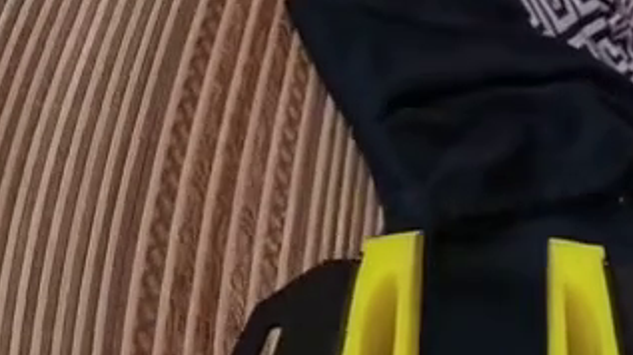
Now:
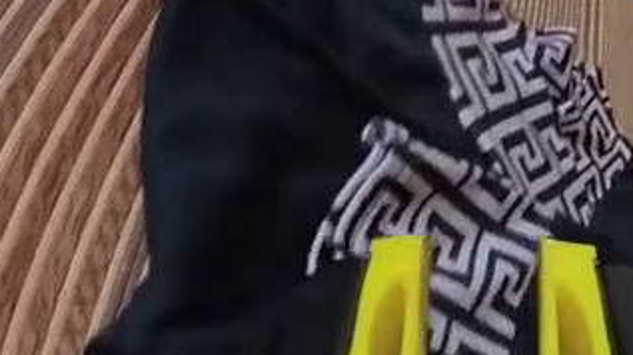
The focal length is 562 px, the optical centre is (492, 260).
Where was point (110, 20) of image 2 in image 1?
[249, 3]
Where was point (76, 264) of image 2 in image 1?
[267, 192]
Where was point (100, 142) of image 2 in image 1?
[265, 99]
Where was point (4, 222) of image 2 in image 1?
[209, 169]
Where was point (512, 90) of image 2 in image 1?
[573, 12]
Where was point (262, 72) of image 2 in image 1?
[376, 27]
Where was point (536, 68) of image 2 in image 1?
out of view
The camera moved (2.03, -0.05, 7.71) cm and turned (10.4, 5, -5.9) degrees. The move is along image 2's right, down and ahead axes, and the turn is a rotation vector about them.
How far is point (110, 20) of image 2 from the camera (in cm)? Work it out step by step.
Same point in image 1: (249, 3)
Lens distortion: too large to triangulate
Depth ≈ 18.2 cm
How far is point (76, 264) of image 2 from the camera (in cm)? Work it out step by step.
Same point in image 1: (267, 192)
Lens distortion: too large to triangulate
Depth ≈ 16.4 cm
